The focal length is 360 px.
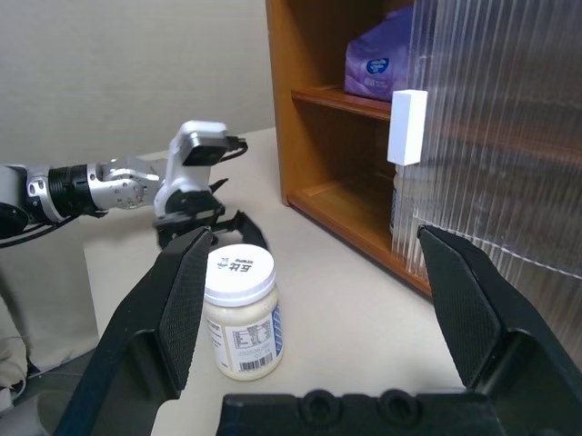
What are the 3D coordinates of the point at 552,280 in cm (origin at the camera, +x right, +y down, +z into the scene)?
(17.6, 4.2, 23.4)

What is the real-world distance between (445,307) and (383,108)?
27.5cm

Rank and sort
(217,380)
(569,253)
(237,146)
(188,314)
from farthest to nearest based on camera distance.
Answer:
(237,146)
(217,380)
(569,253)
(188,314)

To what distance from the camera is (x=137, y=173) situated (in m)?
0.402

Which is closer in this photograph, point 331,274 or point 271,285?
point 271,285

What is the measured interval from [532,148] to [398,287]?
182 mm

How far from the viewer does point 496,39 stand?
8.62 inches

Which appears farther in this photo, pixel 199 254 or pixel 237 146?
pixel 237 146

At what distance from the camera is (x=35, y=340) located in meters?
1.132

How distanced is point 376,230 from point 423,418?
0.356 metres

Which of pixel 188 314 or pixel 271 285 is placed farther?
pixel 271 285

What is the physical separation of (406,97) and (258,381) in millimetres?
245

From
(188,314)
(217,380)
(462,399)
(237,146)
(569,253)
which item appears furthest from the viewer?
(237,146)

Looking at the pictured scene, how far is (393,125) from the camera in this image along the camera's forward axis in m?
0.285

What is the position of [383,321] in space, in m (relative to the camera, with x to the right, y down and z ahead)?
(0.088, 0.094, 0.324)

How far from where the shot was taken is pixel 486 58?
0.227 meters

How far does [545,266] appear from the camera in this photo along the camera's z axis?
23.5cm

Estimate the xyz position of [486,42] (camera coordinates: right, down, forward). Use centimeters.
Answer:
(12.6, -11.0, 22.4)

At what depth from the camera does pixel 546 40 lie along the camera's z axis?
19.9 centimetres

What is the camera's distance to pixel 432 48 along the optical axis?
255 mm

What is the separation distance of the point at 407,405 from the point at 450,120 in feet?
0.806

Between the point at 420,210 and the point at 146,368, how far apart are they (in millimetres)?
283

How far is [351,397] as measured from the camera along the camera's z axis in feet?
0.207
